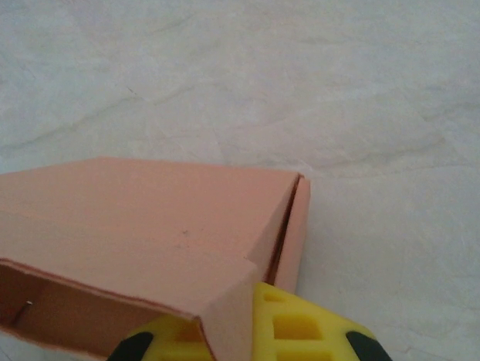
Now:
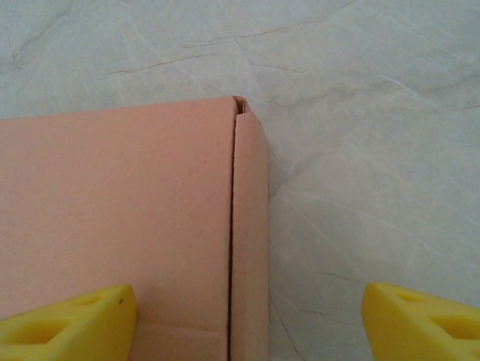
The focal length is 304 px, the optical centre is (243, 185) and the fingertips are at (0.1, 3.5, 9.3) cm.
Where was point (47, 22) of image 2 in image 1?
[103, 109]
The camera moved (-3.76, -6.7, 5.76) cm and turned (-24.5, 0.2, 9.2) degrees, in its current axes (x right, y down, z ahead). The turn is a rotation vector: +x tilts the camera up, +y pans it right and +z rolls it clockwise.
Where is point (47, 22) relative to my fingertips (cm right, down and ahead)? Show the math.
Same point in image 1: (103, 109)
Lens distortion: small
Corrected for the turn = (103, 109) rotated by (24.5, -0.2, -9.2) degrees = (47, -24)
Disparity in y = -24 - 22 = -46 px
Pixels from centre = -24 - 185 = -209 px
Depth = (focal length × move down - pixels from centre × move ahead) / disparity = (304 × (-6.7) - (-209) × 5.76) / (-46) = (-2036.8 - (-1203.84)) / (-46) = -832.96 / (-46) = 18.1 cm
Right of the camera = (x - centre x) × depth / focal length = (47 - 243) × 18.1 / 304 = -11.7 cm
Down from the camera = (y - centre y) × depth / focal length = (22 - 185) × 18.1 / 304 = -9.7 cm
From the fingertips = (right, down, depth) - fingertips = (-11.7, -9.7, 18.1) - (0.1, 3.5, 9.3) = (-11.8, -13.2, 8.8) cm
Would the fingertips close on that exact spot? no
